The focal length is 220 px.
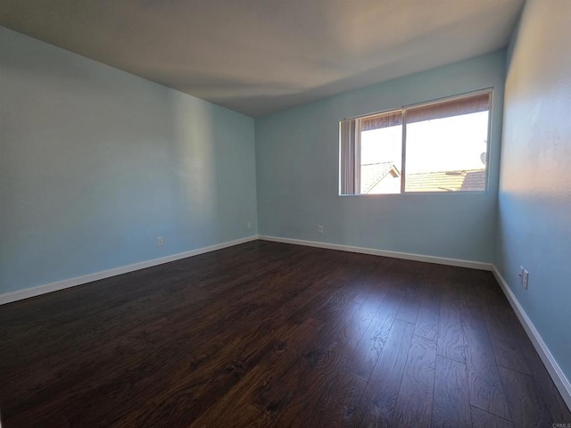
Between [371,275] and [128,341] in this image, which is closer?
[128,341]

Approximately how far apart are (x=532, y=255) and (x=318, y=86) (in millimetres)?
3018

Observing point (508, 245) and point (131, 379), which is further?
point (508, 245)

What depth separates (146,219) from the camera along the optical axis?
3.05m

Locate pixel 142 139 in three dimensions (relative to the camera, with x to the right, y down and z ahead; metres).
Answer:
(-1.94, -1.01, 2.96)

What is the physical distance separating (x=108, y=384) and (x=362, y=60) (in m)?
3.58

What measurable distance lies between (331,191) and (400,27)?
7.22ft

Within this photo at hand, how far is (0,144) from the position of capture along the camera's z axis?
2.01m

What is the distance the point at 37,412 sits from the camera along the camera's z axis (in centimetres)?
102

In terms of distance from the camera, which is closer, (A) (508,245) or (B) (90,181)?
(A) (508,245)

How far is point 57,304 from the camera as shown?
2055 mm

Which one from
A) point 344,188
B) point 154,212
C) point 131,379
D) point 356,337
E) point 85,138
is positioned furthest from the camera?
point 344,188

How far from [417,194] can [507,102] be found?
1.25 meters

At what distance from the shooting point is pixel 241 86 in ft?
10.5

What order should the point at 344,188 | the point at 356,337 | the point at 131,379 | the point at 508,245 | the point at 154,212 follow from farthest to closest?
the point at 344,188 > the point at 154,212 > the point at 508,245 > the point at 356,337 > the point at 131,379

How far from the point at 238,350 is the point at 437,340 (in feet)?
4.29

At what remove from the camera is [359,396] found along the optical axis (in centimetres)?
105

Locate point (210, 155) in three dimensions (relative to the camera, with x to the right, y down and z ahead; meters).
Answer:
(-1.32, -1.02, 3.81)

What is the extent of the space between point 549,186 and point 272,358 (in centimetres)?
190

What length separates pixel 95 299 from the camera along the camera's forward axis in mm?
2152

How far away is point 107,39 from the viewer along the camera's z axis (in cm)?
217

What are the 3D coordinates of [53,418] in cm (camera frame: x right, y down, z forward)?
(-104, 92, 98)

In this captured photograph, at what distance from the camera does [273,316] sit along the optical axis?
1.76 m
